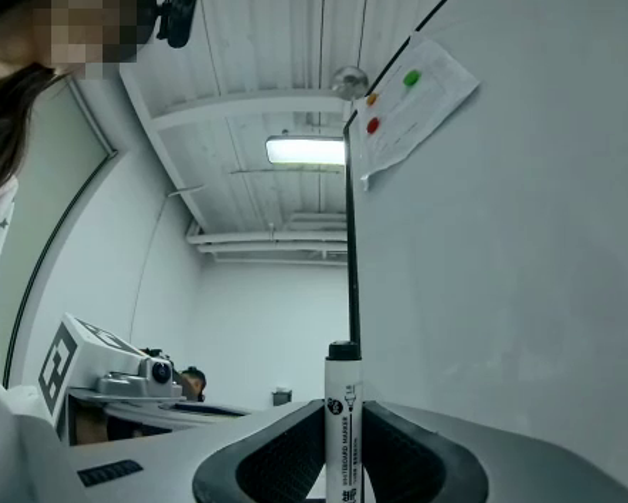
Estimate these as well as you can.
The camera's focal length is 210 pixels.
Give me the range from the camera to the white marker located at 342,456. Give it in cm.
6.9cm
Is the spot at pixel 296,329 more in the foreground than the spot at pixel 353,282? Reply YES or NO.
NO
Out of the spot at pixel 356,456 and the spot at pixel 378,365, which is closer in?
The spot at pixel 356,456
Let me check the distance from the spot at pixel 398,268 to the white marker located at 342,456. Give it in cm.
16.9cm
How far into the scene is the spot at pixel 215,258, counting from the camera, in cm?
250.2cm
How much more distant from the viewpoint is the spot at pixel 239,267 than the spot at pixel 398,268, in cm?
228.2cm
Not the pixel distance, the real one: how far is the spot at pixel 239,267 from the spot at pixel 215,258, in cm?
32.1cm
